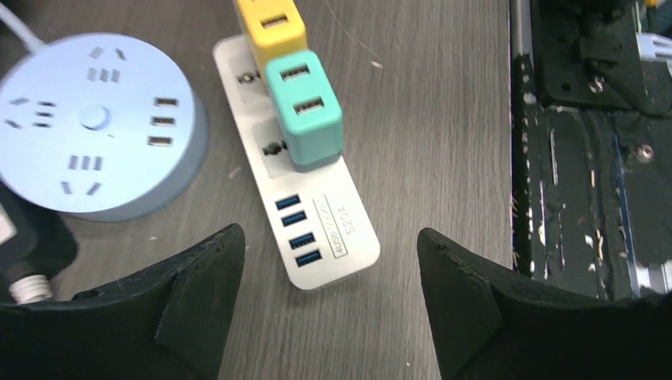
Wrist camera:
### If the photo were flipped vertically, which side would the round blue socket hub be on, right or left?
left

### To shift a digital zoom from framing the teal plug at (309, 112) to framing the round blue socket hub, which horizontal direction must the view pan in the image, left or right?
left

